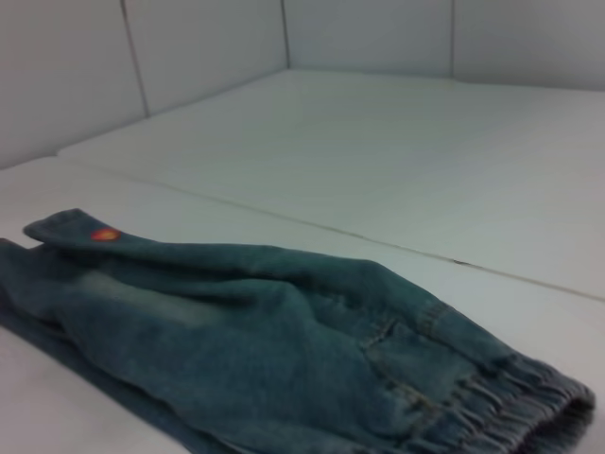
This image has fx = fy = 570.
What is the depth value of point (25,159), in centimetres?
Approx. 90.2 centimetres
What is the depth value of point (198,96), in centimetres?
Approx. 111.8 centimetres
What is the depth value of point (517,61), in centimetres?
Approx. 98.6 centimetres
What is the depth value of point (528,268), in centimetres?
Approx. 48.3 centimetres
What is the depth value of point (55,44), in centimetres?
Approx. 89.1 centimetres
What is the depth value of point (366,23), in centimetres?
Approx. 113.1 centimetres
